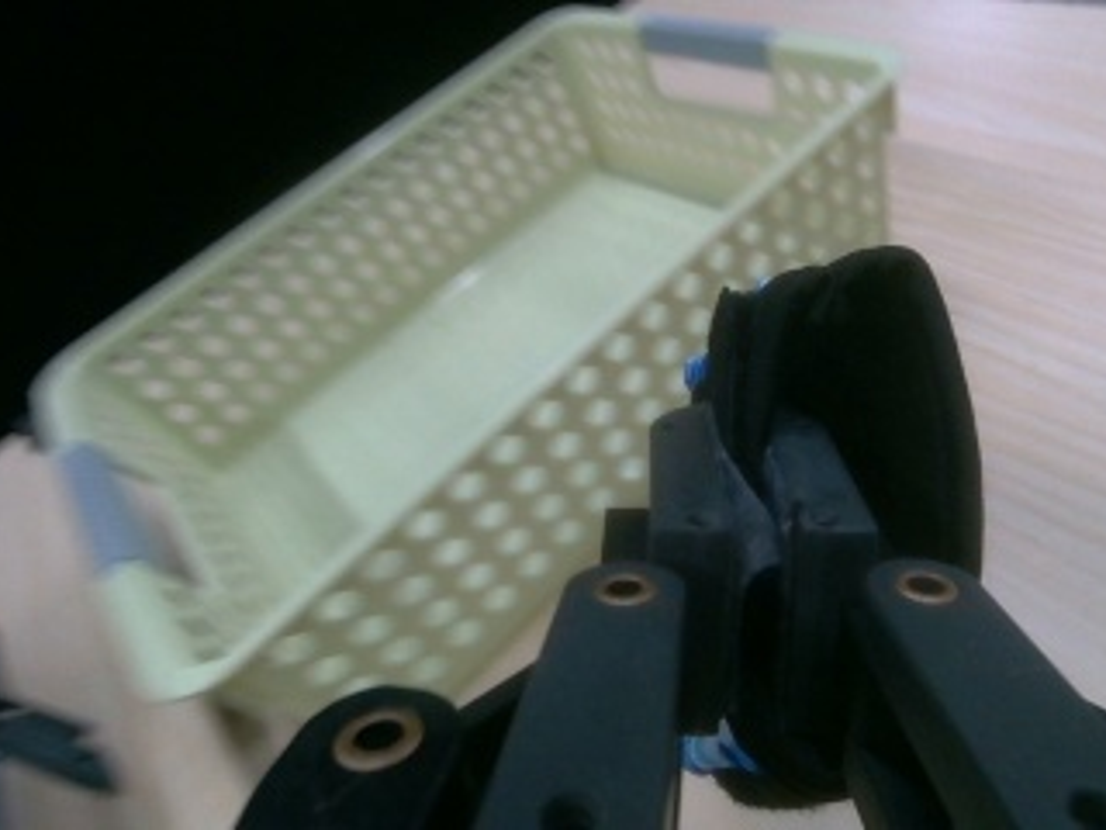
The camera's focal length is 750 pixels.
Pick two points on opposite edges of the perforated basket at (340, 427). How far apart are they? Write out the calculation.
Actual size ≈ 28.8 cm
Opposite edges: (110, 626), (890, 76)
Size in the image = √((890 - 110)² + (626 - 76)²) = 954 px
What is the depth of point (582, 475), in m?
0.239
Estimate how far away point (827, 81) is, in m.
0.285
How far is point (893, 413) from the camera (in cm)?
9.9
